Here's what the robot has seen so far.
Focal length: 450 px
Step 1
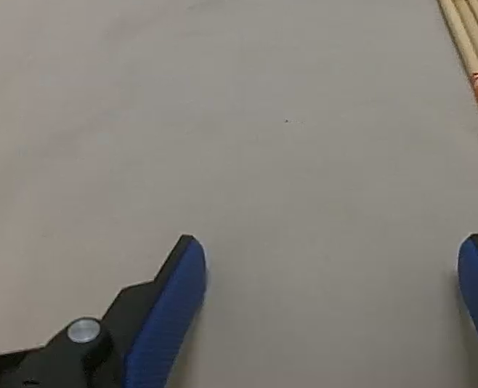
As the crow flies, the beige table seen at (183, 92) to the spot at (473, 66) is 115 mm.
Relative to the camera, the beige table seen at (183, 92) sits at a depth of 169 mm.
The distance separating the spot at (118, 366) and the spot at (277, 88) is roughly 117 mm.
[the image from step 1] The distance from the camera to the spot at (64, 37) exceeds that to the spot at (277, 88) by 39 mm.
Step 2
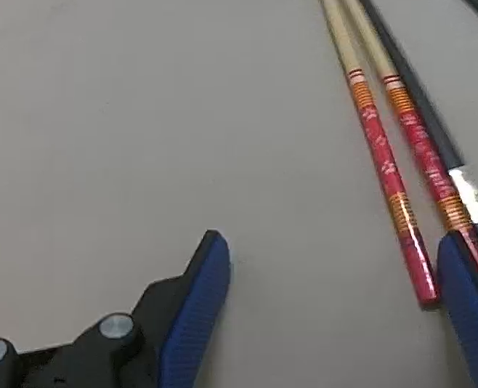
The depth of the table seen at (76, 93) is 171 mm.
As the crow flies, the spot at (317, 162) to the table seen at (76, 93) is 101 mm.
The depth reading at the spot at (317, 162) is 140 mm.
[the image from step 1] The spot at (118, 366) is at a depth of 79 mm.
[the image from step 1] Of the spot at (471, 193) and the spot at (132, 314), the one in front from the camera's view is the spot at (132, 314).
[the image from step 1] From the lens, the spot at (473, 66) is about 153 mm away.
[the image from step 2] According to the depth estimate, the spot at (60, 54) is 185 mm from the camera.
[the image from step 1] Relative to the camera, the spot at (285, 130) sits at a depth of 153 mm.
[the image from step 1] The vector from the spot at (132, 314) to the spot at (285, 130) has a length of 87 mm.
